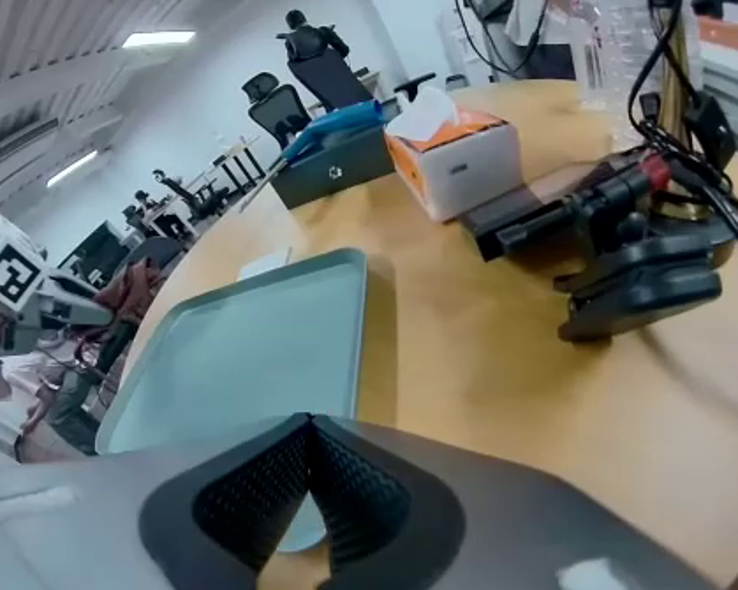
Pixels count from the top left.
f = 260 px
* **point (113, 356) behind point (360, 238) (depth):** 888mm
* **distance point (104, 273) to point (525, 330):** 4863mm
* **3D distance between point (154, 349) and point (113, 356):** 1579mm
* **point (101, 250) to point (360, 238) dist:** 4903mm
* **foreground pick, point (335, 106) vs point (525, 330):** point (525, 330)
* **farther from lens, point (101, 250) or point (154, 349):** point (101, 250)
